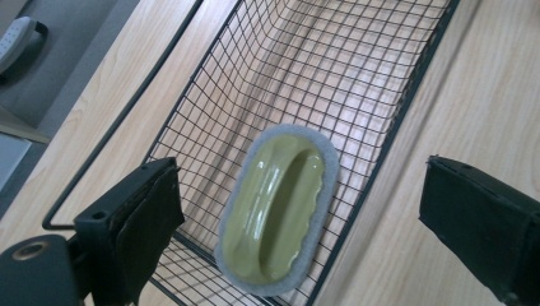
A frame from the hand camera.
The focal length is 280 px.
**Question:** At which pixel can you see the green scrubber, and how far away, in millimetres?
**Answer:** (277, 211), 197 mm

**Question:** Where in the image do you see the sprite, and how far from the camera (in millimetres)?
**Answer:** Not found.

